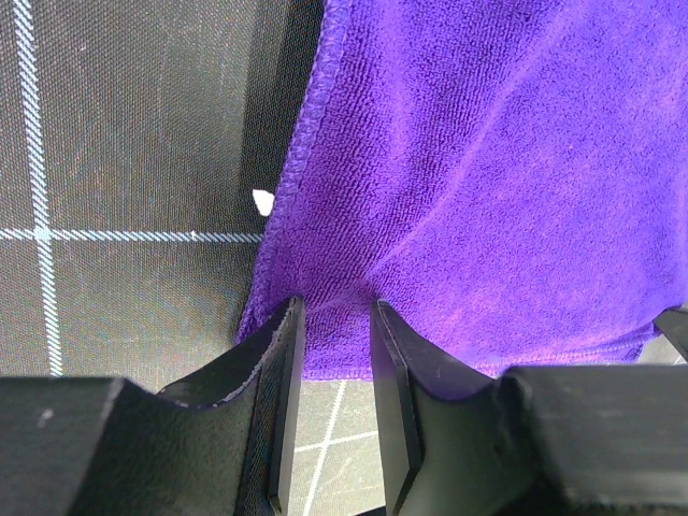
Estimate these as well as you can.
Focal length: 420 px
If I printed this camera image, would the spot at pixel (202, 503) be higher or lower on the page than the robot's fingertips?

lower

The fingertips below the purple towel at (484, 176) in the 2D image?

yes

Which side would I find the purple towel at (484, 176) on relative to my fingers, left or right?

right

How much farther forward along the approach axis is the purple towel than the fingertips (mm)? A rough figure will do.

38

